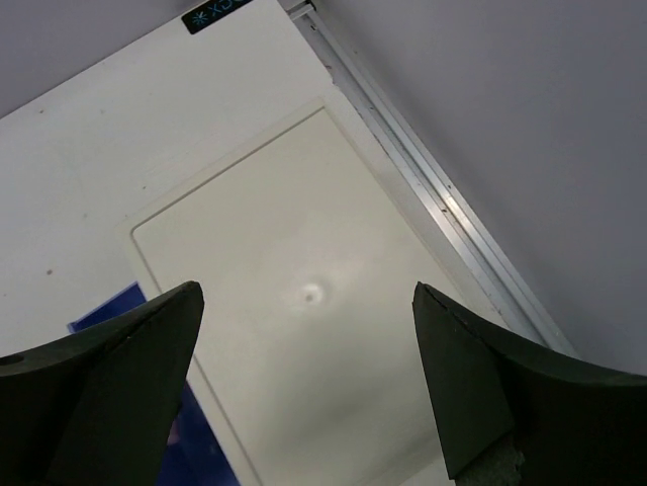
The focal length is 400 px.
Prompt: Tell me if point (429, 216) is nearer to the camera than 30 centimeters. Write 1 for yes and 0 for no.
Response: 0

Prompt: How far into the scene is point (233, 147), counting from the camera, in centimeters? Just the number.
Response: 44.8

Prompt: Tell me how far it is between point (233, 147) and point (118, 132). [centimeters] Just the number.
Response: 14.5

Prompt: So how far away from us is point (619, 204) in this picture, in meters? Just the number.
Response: 0.257

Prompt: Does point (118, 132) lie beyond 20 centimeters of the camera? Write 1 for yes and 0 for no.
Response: 1

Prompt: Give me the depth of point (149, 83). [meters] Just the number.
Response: 0.479

